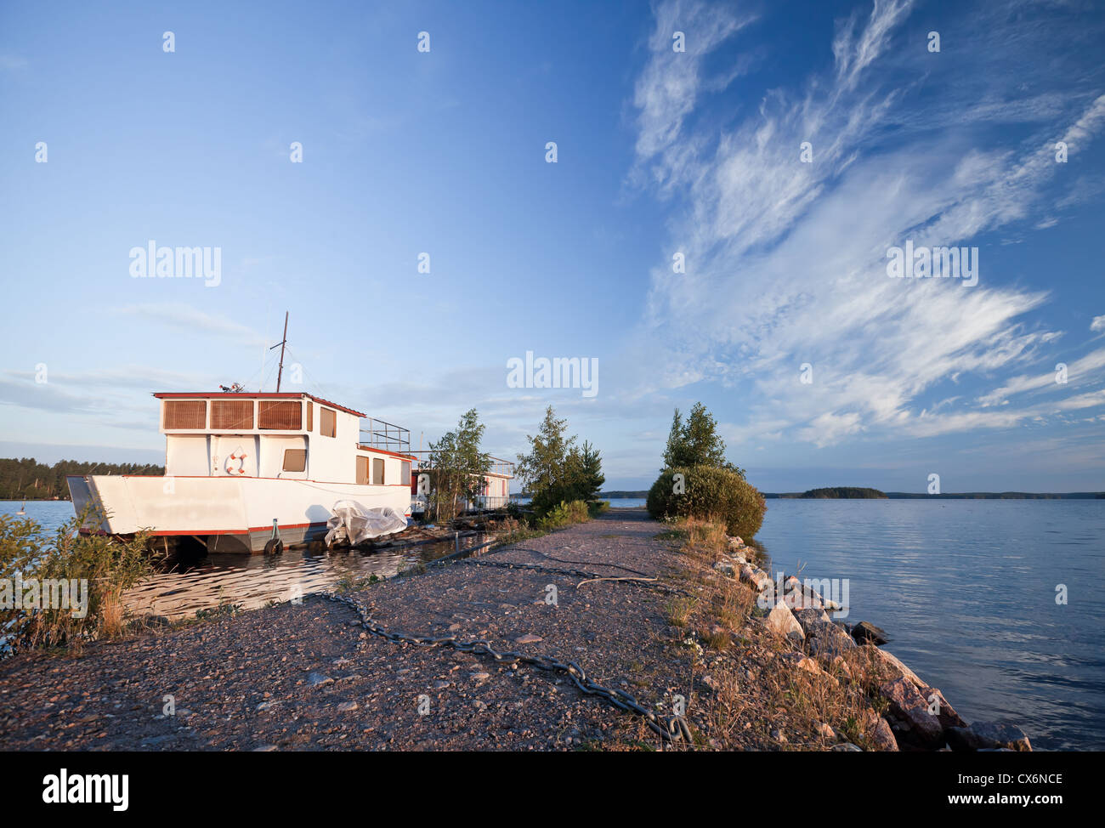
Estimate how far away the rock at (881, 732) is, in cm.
408.6
